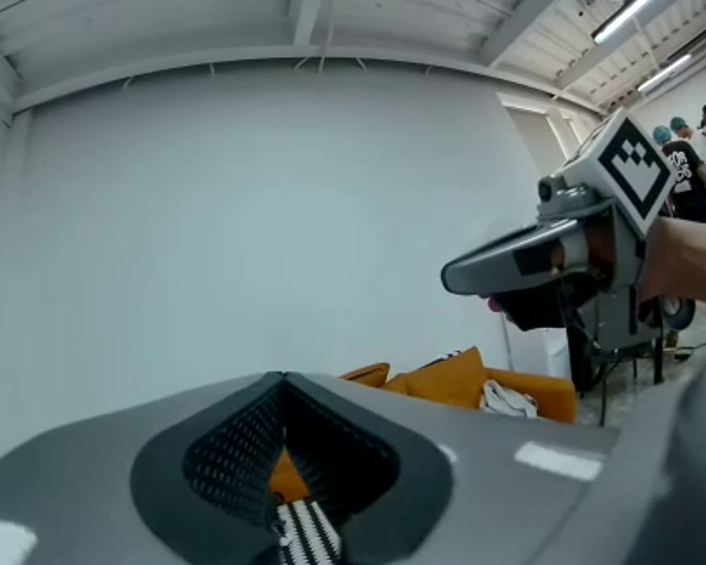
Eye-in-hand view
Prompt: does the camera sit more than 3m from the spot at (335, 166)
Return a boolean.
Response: false

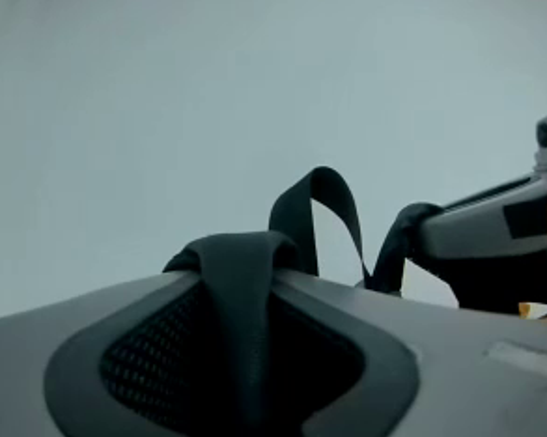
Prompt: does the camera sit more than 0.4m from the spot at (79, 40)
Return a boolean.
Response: true

